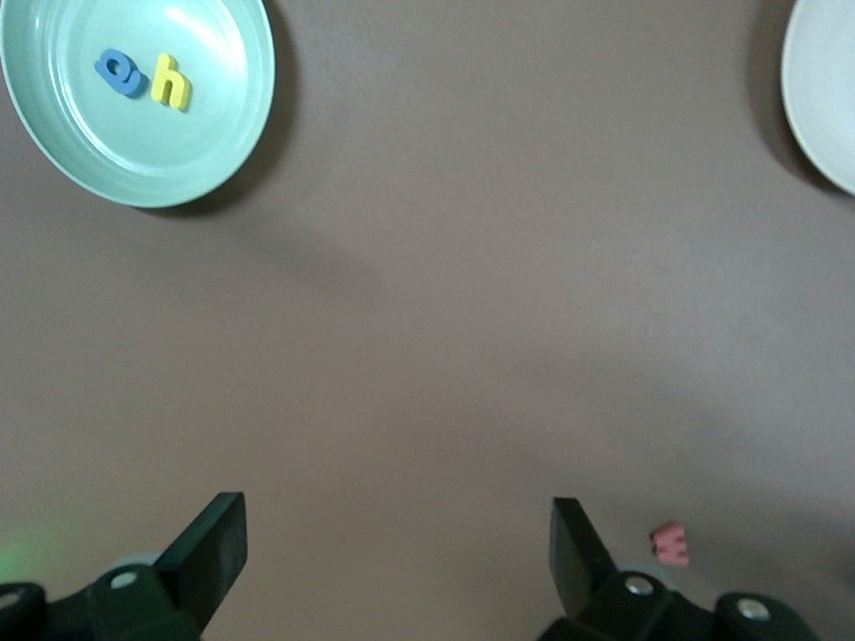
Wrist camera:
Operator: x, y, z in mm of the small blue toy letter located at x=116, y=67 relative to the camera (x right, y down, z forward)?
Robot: (-233, -192, 380)
